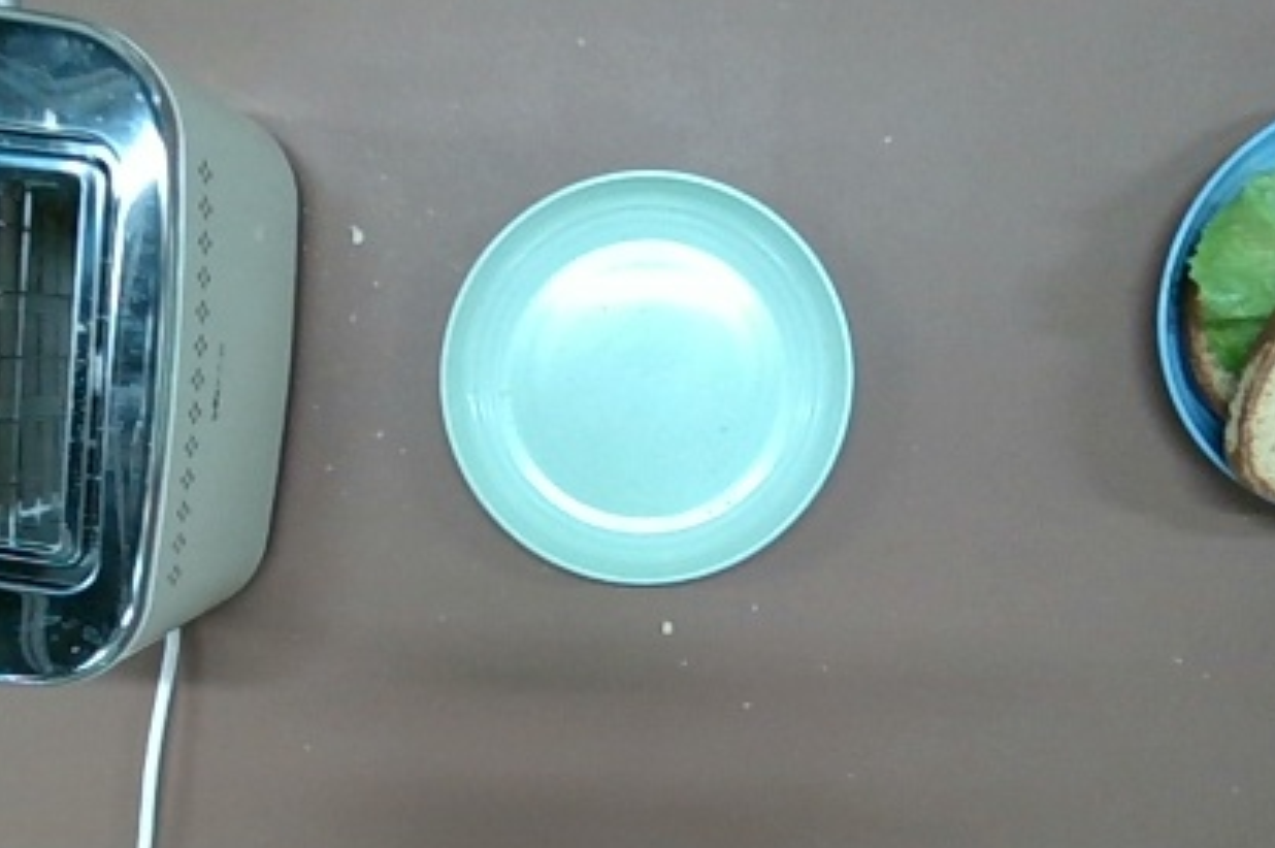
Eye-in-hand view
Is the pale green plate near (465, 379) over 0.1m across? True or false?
true
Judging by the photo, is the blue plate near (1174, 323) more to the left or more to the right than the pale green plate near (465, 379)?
right
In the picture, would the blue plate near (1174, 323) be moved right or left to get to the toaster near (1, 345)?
left
